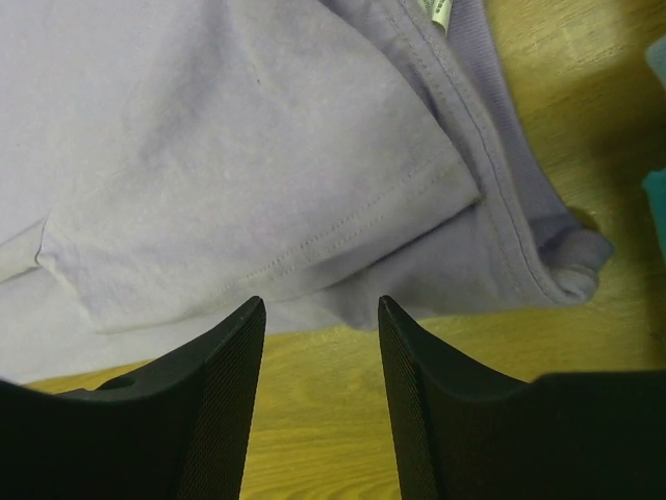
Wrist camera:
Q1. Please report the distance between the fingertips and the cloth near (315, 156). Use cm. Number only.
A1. 5.5

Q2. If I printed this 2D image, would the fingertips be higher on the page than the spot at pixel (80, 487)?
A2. yes

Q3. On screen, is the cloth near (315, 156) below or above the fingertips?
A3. above

